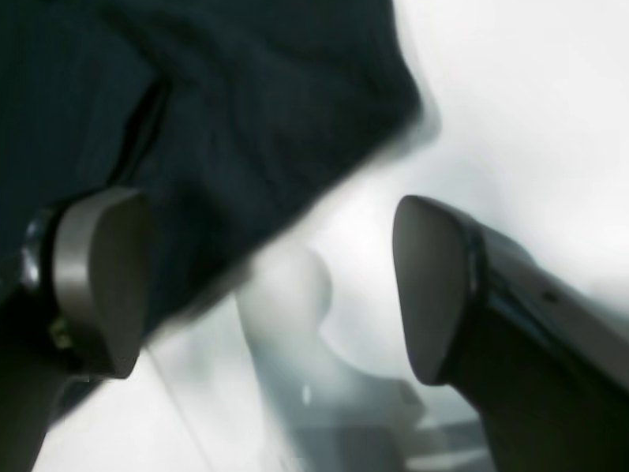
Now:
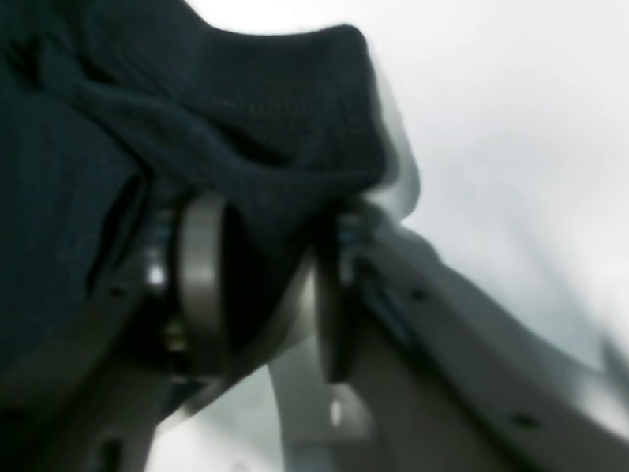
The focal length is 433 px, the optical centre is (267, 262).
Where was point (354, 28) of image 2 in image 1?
out of view
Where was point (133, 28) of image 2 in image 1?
out of view
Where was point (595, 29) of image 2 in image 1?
out of view
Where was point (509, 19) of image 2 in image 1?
out of view
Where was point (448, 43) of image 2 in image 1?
out of view
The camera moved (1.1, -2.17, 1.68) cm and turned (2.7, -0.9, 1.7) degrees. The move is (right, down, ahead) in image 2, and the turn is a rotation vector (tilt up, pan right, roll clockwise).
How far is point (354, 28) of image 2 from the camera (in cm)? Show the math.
Match in image 1: out of view, so can't triangulate
Depth by eye ≈ 11.2 cm
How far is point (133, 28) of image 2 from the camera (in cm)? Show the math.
Match in image 1: out of view, so can't triangulate
Depth by eye ≈ 14.2 cm
